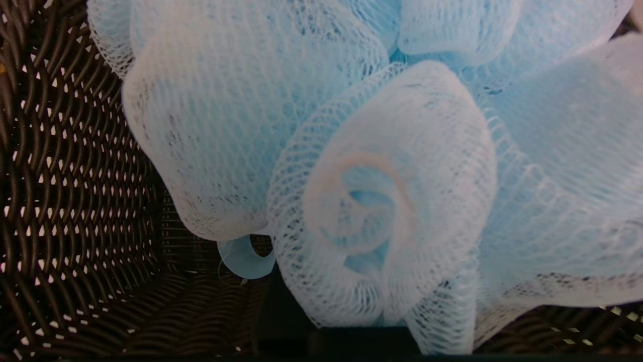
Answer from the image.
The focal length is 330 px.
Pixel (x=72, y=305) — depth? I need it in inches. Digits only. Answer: 6
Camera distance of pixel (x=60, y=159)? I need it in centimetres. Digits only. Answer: 16
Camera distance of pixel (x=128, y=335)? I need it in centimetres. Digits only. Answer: 15
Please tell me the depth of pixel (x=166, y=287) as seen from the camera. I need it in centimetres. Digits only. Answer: 19
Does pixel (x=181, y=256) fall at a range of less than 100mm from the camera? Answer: No.
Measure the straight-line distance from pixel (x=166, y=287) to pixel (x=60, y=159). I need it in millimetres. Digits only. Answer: 89
